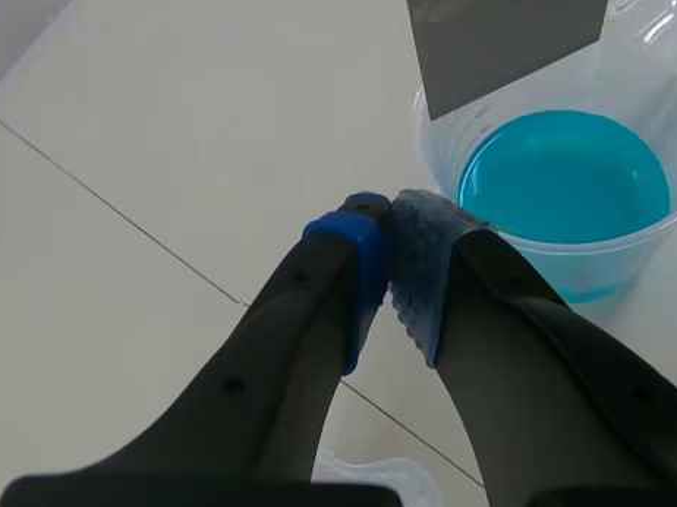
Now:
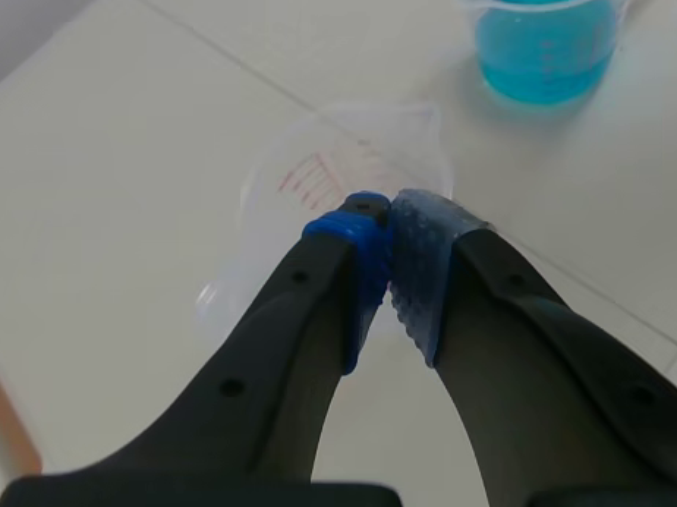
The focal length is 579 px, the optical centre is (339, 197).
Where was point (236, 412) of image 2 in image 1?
on the gripper
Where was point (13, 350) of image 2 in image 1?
out of view
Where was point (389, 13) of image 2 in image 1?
[335, 149]
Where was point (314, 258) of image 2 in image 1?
on the gripper
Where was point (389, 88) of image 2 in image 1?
hidden
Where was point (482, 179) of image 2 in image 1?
hidden
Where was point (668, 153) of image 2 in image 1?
out of view
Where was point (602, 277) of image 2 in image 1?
out of view
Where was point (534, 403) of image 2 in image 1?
on the gripper
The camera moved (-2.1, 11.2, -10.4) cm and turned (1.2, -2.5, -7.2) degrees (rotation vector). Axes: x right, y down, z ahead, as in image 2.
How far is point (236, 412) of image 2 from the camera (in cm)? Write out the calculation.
Same point in image 1: it moves with the camera, so can't triangulate
Estimated depth ≈ 5.6 cm
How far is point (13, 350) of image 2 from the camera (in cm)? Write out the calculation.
Same point in image 1: out of view, so can't triangulate
Estimated depth ≈ 35.7 cm
